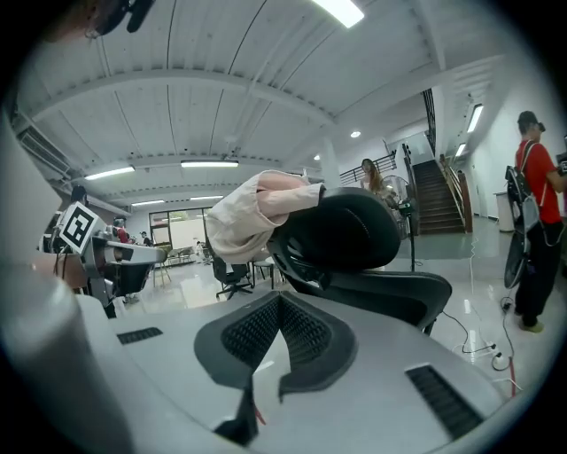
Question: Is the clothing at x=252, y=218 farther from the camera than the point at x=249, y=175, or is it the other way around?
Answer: The point at x=249, y=175.

